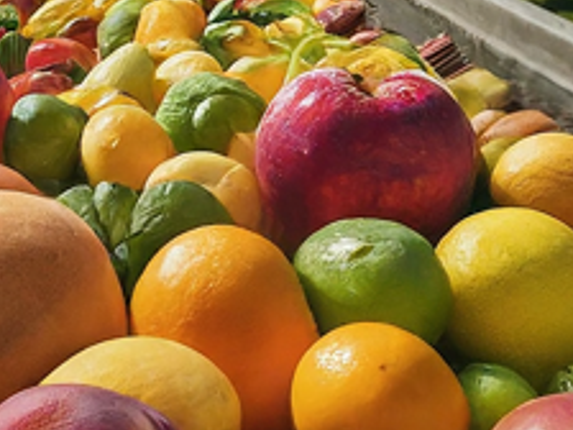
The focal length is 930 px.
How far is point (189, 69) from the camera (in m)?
0.59
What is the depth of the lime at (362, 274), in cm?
34.0
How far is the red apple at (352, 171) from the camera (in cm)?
40.9
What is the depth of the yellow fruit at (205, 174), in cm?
43.2
